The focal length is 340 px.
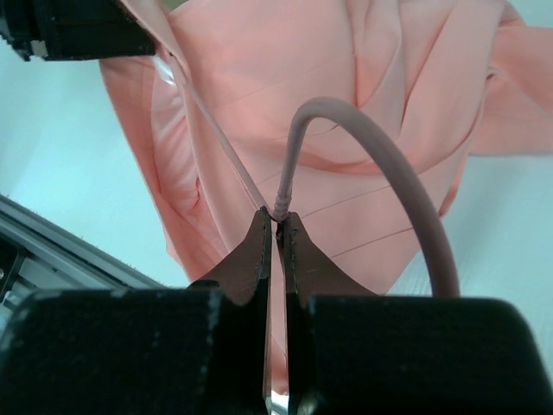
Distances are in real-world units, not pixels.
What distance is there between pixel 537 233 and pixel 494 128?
0.295 ft

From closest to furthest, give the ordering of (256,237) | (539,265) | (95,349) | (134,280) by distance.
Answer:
(95,349), (256,237), (539,265), (134,280)

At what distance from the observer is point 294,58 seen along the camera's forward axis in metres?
0.27

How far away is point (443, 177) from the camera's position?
26.3 cm

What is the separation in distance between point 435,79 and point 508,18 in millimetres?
82

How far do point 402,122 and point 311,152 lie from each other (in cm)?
7.5

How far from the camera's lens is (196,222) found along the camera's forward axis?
0.985 ft

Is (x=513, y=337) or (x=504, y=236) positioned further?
(x=504, y=236)

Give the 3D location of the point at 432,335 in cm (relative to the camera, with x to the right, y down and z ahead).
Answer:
(1.4, 1.2, 3.1)

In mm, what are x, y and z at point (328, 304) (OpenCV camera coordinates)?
(5, 9, 33)

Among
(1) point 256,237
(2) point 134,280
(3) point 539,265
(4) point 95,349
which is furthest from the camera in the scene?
(2) point 134,280

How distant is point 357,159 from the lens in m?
0.26

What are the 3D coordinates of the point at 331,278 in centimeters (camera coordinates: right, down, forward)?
(1.1, 1.6, 7.6)

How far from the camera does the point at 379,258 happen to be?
26.3cm

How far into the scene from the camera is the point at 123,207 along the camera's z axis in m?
0.36

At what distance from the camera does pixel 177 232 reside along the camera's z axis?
0.30 meters

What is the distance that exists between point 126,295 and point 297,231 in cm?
8.3

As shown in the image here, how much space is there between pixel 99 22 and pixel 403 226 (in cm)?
27.8

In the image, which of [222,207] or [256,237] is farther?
[222,207]

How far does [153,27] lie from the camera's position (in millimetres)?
259

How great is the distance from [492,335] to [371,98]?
10.03 inches

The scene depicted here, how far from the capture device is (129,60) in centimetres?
28.0
